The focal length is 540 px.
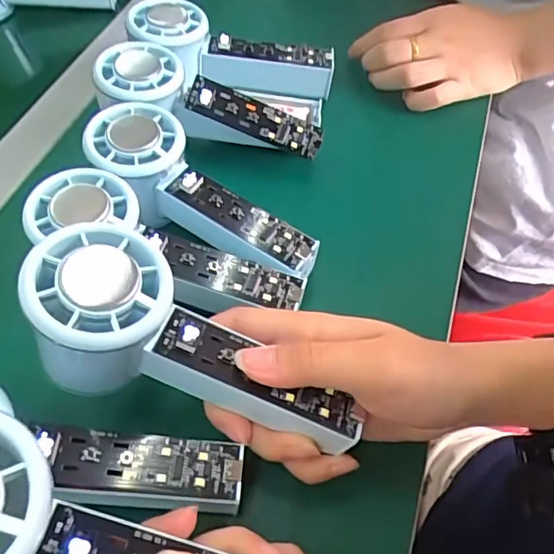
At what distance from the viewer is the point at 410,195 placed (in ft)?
1.56

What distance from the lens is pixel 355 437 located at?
230mm

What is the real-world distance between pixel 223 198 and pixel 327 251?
0.721 ft

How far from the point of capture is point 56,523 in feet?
0.57

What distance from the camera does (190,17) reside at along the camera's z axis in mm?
386

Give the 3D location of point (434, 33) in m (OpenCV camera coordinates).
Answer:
(0.117, -0.181, 0.401)

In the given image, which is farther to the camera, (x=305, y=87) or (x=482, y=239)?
(x=482, y=239)

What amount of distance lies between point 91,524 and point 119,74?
27.2cm

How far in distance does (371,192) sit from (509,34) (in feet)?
0.52

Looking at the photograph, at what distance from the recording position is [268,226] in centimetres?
30.8

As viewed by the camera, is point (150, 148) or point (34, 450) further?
point (150, 148)

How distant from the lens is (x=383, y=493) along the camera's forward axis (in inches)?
10.43

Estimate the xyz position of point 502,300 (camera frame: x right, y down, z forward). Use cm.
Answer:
(24.7, 2.5, 59.1)

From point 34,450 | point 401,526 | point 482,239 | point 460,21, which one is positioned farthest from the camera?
point 482,239

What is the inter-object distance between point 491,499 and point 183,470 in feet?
0.83

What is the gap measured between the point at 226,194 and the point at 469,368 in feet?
0.54

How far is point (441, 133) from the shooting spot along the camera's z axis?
0.43 metres

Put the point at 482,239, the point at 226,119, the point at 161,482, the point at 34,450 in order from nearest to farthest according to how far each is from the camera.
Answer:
1. the point at 34,450
2. the point at 161,482
3. the point at 226,119
4. the point at 482,239

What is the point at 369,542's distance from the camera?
10.27 inches

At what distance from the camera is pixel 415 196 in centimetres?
47.6

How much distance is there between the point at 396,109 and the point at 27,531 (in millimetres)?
371

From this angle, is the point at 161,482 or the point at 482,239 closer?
the point at 161,482

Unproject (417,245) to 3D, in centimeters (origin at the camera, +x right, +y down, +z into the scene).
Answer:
(13.3, -3.0, 51.3)
